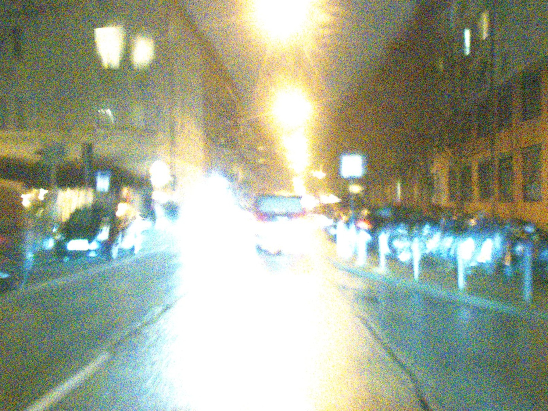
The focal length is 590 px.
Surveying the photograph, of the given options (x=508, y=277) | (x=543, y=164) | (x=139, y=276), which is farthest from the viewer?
(x=543, y=164)

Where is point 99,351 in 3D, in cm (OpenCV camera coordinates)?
(-185, 149, 640)

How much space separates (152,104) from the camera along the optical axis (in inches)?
1342

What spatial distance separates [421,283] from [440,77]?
53.9 feet

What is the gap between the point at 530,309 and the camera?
8.39 m

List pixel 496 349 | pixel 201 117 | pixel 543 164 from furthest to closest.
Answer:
pixel 201 117
pixel 543 164
pixel 496 349

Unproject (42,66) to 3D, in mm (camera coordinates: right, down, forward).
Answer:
(-12929, -7398, 33662)

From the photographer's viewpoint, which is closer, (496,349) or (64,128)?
(496,349)

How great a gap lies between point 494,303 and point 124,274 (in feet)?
25.8

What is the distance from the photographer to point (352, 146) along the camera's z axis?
18.5m

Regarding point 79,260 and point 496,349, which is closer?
point 496,349

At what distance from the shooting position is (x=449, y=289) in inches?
409

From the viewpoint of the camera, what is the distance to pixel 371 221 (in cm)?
1967

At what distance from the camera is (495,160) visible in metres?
32.8

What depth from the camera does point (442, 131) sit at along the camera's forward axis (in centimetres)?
2671

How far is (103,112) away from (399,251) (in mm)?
23153

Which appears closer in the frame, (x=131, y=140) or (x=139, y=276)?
(x=139, y=276)

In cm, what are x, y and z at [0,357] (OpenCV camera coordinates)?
(-275, 146, 609)

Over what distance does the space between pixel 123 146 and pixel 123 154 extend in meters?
0.48

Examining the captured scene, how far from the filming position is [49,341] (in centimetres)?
679

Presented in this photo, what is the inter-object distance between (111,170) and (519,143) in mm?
20930

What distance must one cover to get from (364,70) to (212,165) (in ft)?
137

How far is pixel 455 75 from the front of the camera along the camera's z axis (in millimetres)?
26194
